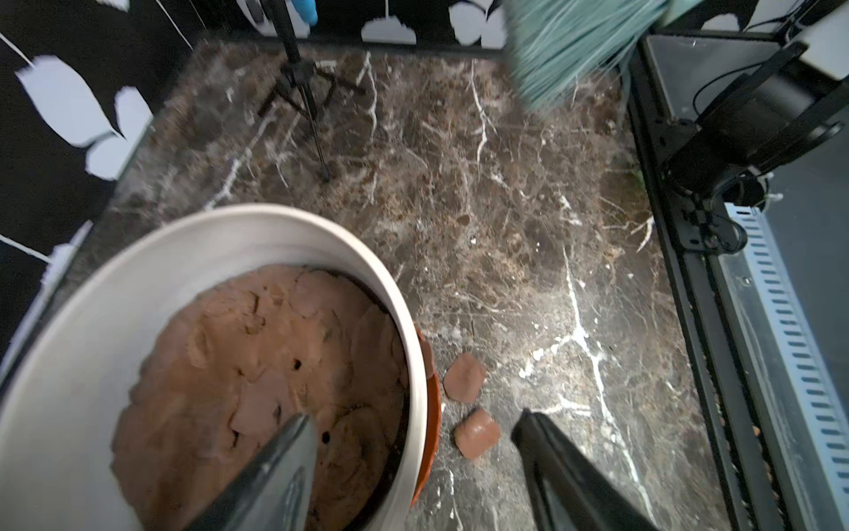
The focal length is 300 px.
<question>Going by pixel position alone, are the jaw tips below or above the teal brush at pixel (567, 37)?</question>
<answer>Below</answer>
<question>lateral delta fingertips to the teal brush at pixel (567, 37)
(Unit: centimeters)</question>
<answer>Right 5.8 cm</answer>
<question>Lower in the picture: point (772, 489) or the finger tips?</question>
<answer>Point (772, 489)</answer>
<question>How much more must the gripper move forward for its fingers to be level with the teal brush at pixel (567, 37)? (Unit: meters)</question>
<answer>Approximately 0.076 m</answer>
